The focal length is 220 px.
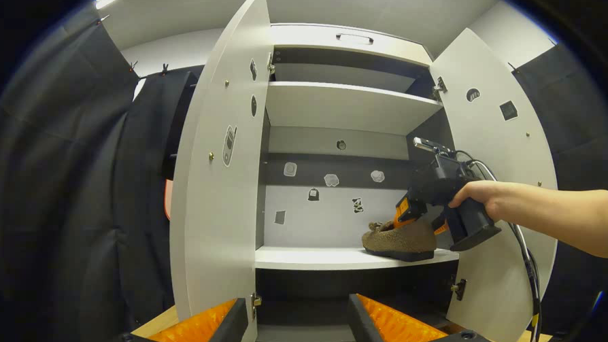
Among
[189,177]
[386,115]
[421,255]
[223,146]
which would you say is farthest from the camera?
[386,115]

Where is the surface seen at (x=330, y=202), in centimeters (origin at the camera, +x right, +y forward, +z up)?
(8.7, 68.9, -11.6)

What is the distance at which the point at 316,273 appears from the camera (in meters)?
0.563

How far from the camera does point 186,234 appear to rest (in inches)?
5.45

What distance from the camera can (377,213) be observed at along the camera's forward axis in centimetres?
68.9

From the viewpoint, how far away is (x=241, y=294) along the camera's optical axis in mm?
260

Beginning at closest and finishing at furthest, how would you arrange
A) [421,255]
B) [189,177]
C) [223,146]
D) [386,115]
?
[189,177] < [223,146] < [421,255] < [386,115]

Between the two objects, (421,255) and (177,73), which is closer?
(421,255)

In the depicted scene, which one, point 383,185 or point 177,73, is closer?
point 383,185

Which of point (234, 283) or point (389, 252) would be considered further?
point (389, 252)

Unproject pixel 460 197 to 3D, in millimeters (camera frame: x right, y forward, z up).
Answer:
(237, 267, -35)

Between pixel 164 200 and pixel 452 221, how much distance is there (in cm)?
99.8

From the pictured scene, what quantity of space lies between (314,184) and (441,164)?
452 mm

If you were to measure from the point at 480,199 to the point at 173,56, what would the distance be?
175.1 centimetres

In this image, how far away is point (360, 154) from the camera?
0.725 metres

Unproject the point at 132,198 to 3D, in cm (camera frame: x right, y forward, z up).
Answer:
(-76.6, 74.5, -10.8)

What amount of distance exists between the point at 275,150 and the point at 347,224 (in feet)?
1.189

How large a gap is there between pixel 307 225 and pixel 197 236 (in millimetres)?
544

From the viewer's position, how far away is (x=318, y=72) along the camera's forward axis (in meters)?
0.692

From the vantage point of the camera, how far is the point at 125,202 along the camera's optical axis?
708mm

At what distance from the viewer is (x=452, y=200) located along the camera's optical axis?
0.283 meters

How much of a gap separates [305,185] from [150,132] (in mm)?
849

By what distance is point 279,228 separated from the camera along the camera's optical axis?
667mm
